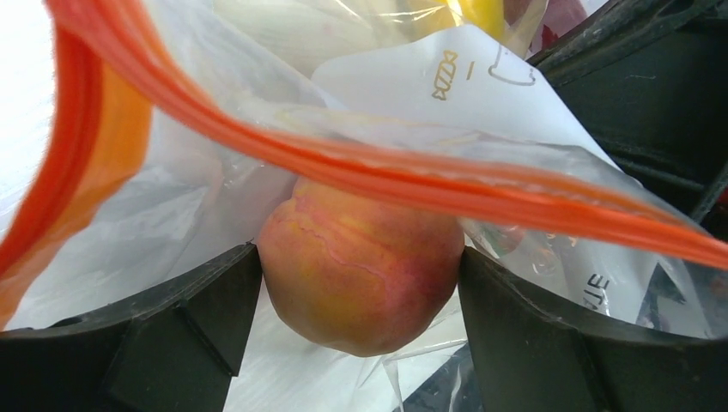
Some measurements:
Tell me the width of the peach at pixel 360,283 in the real world.
Maybe 0.068 m.
Please tell me the depth of the orange zip strip at pixel 412,176 as seen from the camera.
I'd say 0.120 m.
How long would a straight line from the peach at pixel 360,283 to the orange zip strip at pixel 412,176 be?
I'd say 0.038 m.
